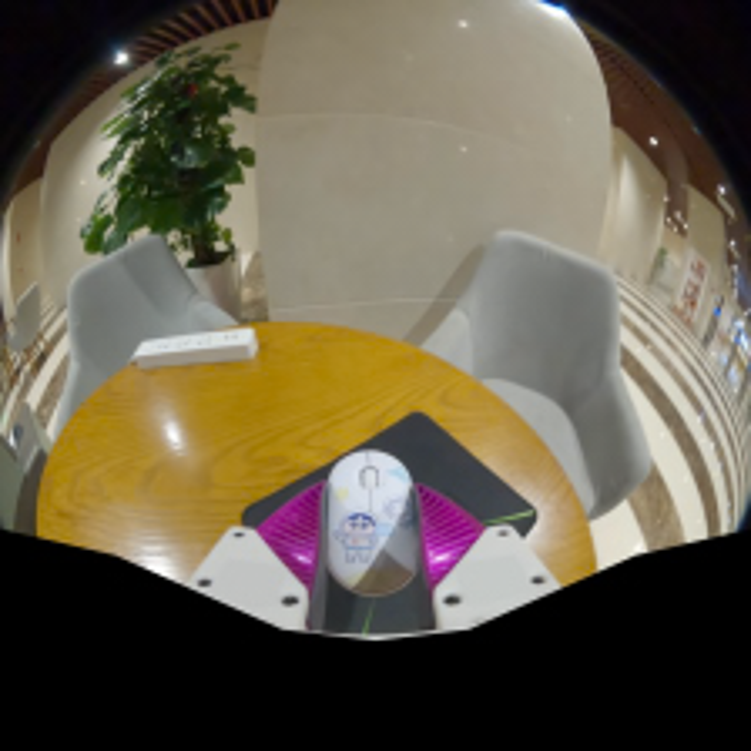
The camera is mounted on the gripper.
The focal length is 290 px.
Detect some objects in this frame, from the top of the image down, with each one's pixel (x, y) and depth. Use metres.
1. gray chair: [538, 320]; 0.826 m
2. white power strip: [209, 347]; 0.402 m
3. black mouse pad: [424, 447]; 0.325 m

